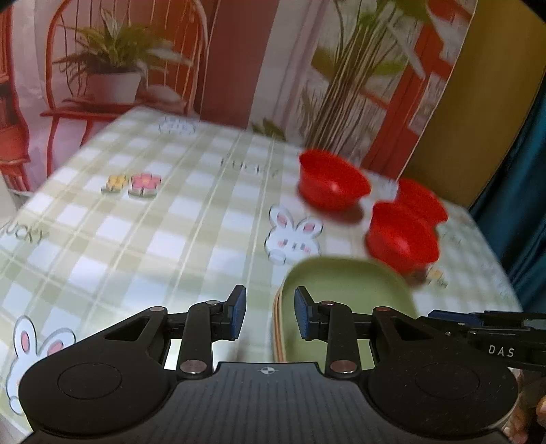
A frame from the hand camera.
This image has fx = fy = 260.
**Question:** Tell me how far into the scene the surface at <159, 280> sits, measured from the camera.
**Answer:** 22.4 cm

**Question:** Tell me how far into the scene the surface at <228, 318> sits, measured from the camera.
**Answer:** 9.9 cm

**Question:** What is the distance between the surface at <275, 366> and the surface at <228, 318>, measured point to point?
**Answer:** 4.2 cm

